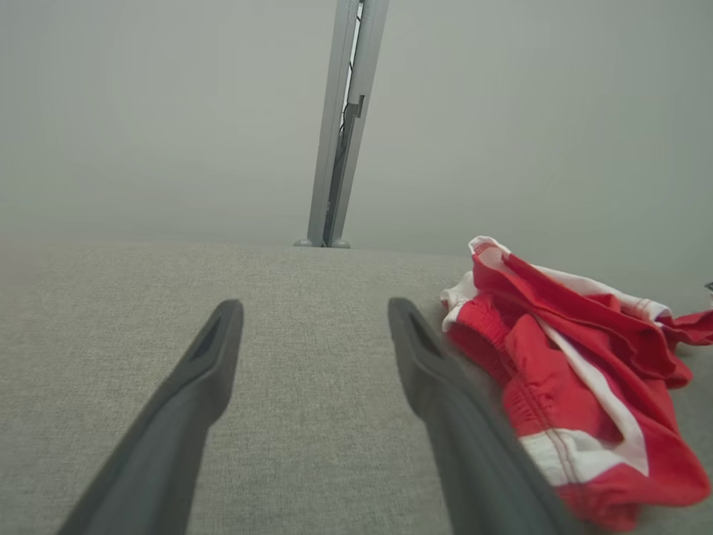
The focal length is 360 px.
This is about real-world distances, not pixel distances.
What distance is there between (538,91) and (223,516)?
29.72 inches

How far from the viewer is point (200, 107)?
0.56 meters

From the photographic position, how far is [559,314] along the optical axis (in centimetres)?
24.4

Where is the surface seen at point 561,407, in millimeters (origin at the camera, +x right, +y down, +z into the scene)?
(97, 67, 178)

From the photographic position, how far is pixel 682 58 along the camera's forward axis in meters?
0.68

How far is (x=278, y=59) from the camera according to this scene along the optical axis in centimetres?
55.0

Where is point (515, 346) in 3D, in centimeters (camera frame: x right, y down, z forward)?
(8.9, 4.5, 21.3)

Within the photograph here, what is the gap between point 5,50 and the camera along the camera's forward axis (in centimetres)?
45.7

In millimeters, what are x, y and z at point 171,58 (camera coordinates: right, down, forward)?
(-269, -305, 514)

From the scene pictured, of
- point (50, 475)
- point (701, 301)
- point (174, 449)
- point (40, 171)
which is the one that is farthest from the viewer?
point (40, 171)

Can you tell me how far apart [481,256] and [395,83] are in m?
0.46

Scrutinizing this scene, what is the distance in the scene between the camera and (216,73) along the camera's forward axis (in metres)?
0.54

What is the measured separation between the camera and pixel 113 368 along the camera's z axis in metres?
0.21

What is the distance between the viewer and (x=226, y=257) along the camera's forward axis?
1.181ft

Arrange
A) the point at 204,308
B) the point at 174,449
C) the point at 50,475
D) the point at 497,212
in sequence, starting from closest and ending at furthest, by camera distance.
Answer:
the point at 174,449
the point at 50,475
the point at 204,308
the point at 497,212

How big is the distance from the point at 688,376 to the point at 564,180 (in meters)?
0.59

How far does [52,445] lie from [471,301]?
26.0 cm

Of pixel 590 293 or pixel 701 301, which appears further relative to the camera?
pixel 701 301

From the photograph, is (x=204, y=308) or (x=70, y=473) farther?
(x=204, y=308)

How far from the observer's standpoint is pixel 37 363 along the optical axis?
0.20 meters

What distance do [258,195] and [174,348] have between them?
18.28 inches

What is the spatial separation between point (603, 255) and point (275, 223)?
0.75 meters

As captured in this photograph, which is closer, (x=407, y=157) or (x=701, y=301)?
(x=701, y=301)
